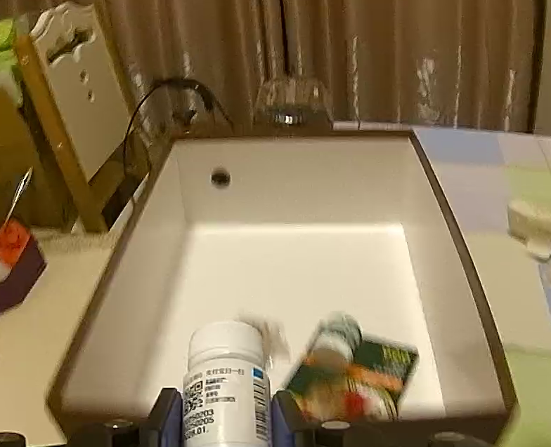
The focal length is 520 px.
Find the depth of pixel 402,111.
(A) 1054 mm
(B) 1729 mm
B
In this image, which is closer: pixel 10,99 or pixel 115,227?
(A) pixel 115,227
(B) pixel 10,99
B
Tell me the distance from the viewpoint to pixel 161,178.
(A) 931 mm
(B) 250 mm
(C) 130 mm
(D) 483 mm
D
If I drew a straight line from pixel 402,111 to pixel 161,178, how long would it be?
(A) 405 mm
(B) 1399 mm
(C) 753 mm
B
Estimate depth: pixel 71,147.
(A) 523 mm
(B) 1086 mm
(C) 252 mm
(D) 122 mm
B
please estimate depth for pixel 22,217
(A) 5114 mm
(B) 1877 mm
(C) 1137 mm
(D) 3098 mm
C
